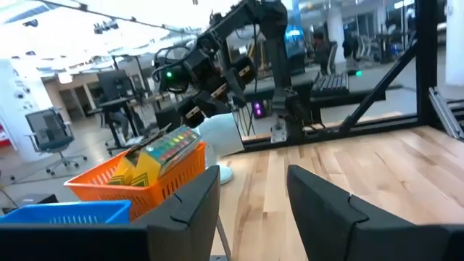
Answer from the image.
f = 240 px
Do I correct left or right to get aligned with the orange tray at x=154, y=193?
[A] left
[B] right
A
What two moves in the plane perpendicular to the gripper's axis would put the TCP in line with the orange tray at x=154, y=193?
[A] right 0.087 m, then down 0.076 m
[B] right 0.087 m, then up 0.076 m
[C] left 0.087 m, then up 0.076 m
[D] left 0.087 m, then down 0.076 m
D
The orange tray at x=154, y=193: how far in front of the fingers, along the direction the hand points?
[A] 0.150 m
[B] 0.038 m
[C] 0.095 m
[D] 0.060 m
C
